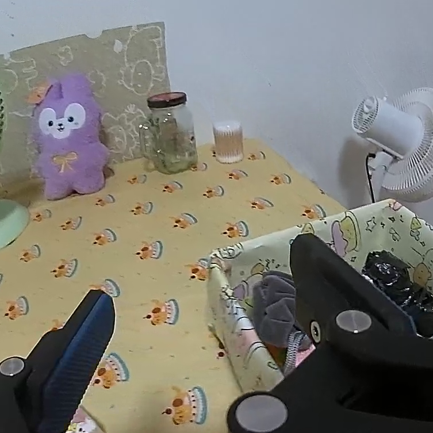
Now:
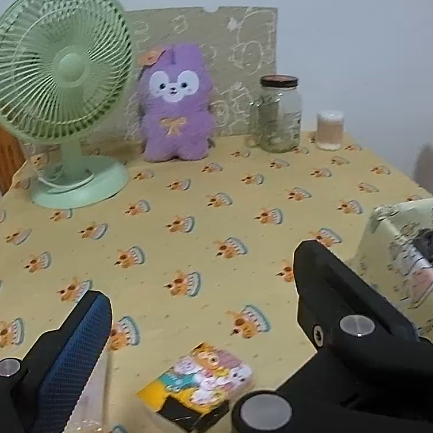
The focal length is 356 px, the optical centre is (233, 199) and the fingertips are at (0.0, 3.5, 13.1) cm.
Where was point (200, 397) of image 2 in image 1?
out of view
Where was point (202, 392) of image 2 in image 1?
out of view
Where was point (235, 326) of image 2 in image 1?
[97, 376]
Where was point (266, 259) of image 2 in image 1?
[137, 300]
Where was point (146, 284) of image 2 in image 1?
[26, 336]
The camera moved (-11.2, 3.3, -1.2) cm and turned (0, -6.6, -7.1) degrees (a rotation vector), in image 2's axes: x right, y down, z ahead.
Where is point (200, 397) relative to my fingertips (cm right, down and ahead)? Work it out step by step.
Match in image 1: out of view, so can't triangulate
Depth by eye ~ 21.6 cm
Right of the camera ~ -2.2 cm
Down from the camera ~ 13.6 cm
From the fingertips = (right, down, depth) - fingertips = (-2.2, 13.6, 21.6) - (0.0, 3.5, 13.1) = (-2.2, 10.1, 8.5) cm
Between the fingers? no
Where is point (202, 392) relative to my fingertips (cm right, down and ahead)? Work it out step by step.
Match in image 1: out of view, so can't triangulate
Depth by eye ~ 22.1 cm
Right of the camera ~ -2.2 cm
Down from the camera ~ 13.4 cm
From the fingertips = (right, down, depth) - fingertips = (-2.2, 13.4, 22.1) - (0.0, 3.5, 13.1) = (-2.2, 9.9, 9.0) cm
Between the fingers? no
